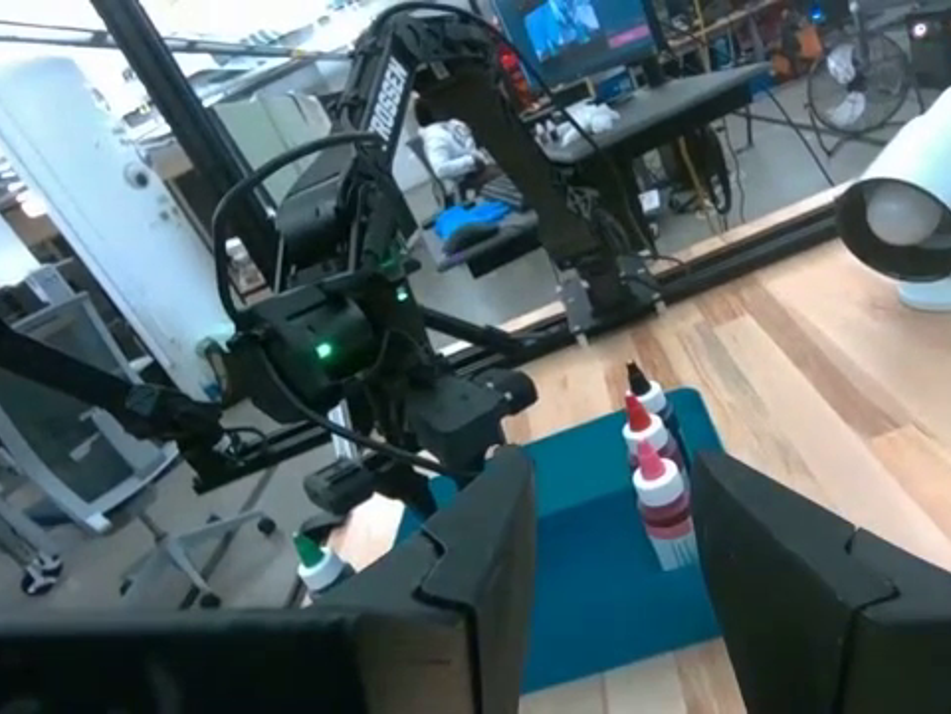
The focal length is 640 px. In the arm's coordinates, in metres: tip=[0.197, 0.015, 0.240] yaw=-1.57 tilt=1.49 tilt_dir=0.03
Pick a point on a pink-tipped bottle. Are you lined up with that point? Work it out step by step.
Pink-tipped bottle: pixel (658, 476)
Where the gripper would land if lowered straight down: below the image
Offset right in the image: about -0.007 m
Offset up in the image: about 0.215 m
Image right, in the arm's axes = (cos(yaw), sin(yaw)) = (cos(-1.57), sin(-1.57)) = (0.001, -1.000)
Image up, in the arm's axes = (-sin(yaw), cos(yaw)) = (1.000, 0.001)
Move = offset right * image right + offset up * image up = -0.007 * (0.001, -1.000) + 0.215 * (1.000, 0.001) = (0.215, 0.007) m
Goal = tip + move = (0.197, 0.015) + (0.215, 0.007) = (0.412, 0.022) m
Length of the move = sqrt(0.215^2 + 0.007^2) = 0.215 m
Lined up (within 0.02 m)? 0.215 >= 0.02, so no
